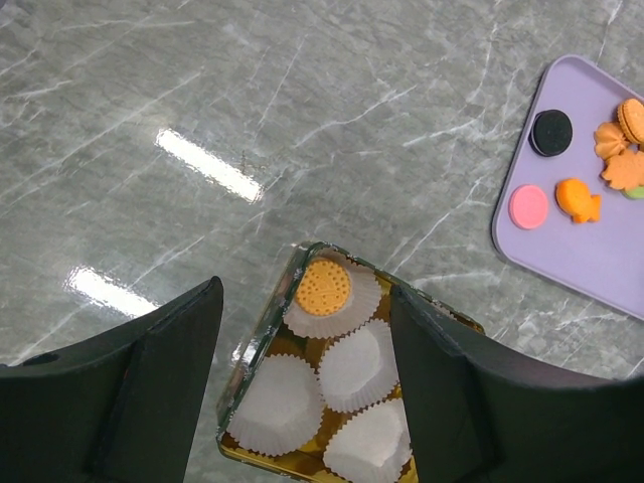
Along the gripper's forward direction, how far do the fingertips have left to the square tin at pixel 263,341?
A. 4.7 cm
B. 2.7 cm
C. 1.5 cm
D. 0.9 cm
A. 4.7 cm

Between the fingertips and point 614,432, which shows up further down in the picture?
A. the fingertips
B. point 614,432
B. point 614,432

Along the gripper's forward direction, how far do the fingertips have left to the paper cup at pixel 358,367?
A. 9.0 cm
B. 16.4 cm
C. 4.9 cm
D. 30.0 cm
C. 4.9 cm

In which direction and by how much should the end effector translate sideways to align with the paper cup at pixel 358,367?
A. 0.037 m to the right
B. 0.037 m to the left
A. 0.037 m to the right

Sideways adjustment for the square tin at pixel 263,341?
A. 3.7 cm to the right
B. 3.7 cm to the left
B. 3.7 cm to the left

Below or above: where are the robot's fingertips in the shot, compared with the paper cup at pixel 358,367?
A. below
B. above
B. above

